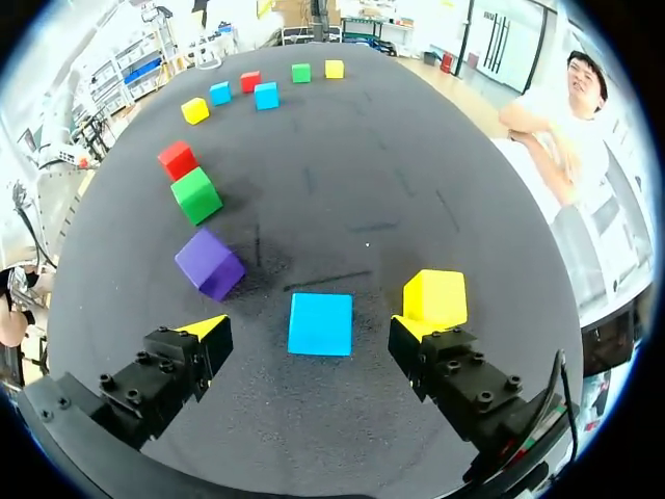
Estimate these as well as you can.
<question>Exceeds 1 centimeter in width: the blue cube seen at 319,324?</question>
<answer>Yes.</answer>
